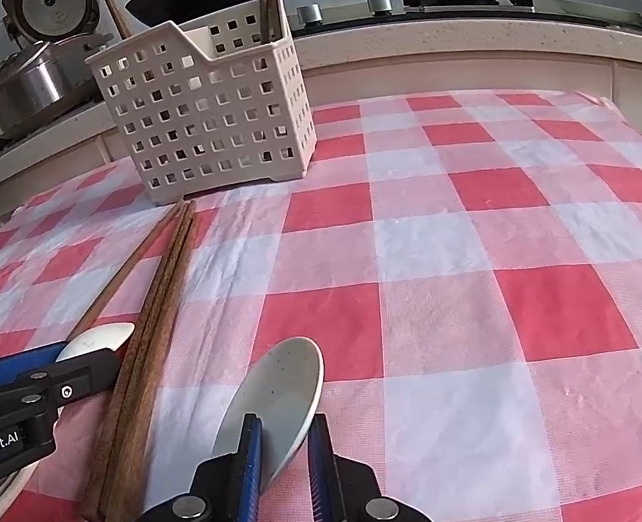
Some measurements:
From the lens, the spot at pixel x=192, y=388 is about 163mm away.
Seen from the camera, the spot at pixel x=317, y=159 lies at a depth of 348mm.
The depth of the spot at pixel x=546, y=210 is 223mm.
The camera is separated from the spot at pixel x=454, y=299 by 178mm.
